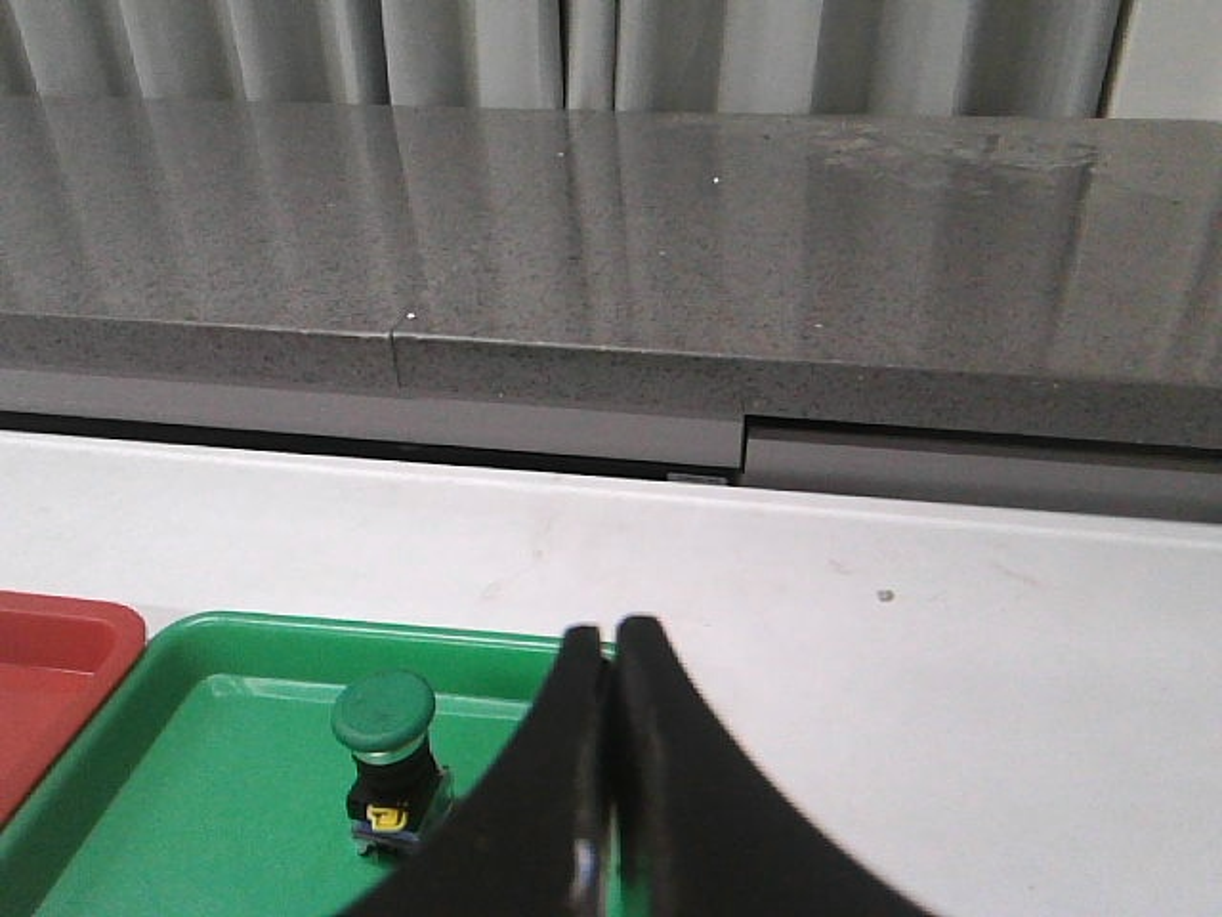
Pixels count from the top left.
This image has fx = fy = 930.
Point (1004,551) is 0.0 centimetres above the table.
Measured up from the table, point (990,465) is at 2.8 centimetres.
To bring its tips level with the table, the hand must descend 26.5 centimetres.
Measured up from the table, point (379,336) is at 9.6 centimetres.
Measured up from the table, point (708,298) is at 9.8 centimetres.
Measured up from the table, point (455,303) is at 9.8 centimetres.
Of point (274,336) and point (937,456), point (274,336) is higher.
